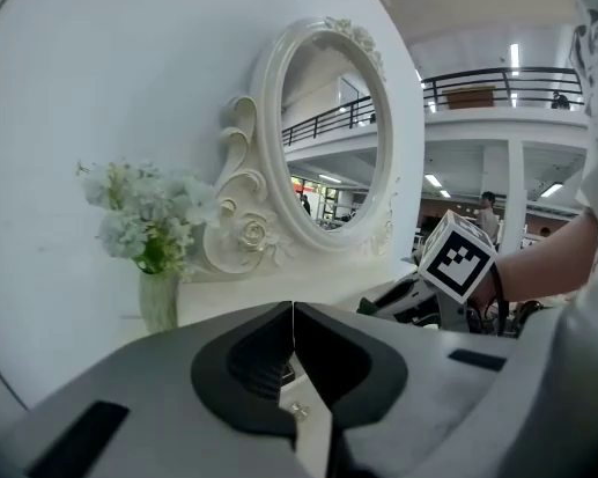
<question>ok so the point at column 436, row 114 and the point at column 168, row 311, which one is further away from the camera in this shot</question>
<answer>The point at column 436, row 114</answer>
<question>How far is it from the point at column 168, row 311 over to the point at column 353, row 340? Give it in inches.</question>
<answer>About 10.7 inches</answer>
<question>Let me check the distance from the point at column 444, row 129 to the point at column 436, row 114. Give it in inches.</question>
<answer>About 11.9 inches</answer>
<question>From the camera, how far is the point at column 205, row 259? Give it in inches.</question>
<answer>About 10.5 inches</answer>
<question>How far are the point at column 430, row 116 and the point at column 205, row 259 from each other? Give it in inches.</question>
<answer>About 142.6 inches</answer>
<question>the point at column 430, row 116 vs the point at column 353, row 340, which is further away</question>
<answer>The point at column 430, row 116</answer>
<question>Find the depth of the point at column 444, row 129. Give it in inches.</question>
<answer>About 79.5 inches</answer>
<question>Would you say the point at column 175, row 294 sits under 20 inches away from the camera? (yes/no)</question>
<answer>Yes</answer>
